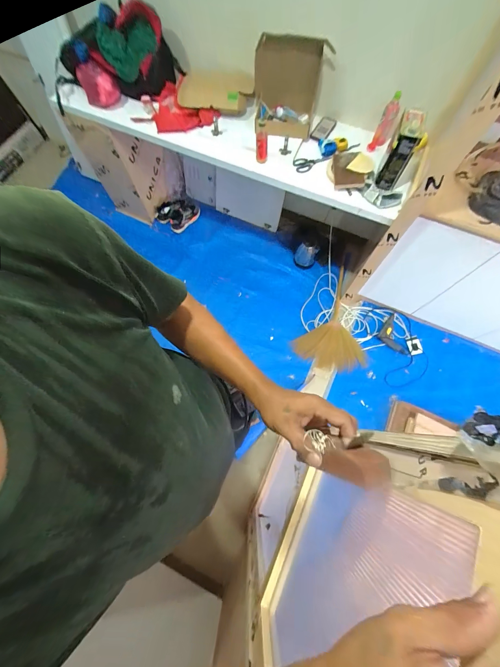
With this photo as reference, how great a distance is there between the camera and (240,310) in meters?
2.025

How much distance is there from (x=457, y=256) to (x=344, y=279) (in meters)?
0.734

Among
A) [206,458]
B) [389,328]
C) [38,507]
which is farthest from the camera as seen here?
[389,328]

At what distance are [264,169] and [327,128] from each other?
41.9cm

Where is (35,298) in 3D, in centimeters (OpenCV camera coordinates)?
(-14.4, -2.3, 17.6)

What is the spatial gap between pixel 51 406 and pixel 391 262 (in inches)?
68.25

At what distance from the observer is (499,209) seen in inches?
43.32

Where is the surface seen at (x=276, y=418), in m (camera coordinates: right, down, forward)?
(0.035, 0.114, 0.351)

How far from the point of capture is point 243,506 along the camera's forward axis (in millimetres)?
1468

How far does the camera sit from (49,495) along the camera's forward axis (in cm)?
17.5

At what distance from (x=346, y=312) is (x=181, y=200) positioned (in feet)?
5.308

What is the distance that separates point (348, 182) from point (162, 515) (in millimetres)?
1452

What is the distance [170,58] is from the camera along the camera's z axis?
1352 mm

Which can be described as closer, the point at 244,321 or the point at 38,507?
the point at 38,507

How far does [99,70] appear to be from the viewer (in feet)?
4.300

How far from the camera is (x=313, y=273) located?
6.696 ft

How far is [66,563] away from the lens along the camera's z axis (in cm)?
19.3

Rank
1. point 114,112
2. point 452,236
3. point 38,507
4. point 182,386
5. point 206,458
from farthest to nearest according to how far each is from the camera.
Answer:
1. point 114,112
2. point 452,236
3. point 206,458
4. point 182,386
5. point 38,507

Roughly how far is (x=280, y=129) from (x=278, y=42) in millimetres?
306

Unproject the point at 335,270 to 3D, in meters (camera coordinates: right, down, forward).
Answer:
(0.649, -0.482, 2.003)

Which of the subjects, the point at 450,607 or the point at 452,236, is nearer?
the point at 450,607

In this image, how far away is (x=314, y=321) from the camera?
190.2 centimetres

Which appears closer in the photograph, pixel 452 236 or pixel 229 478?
pixel 452 236
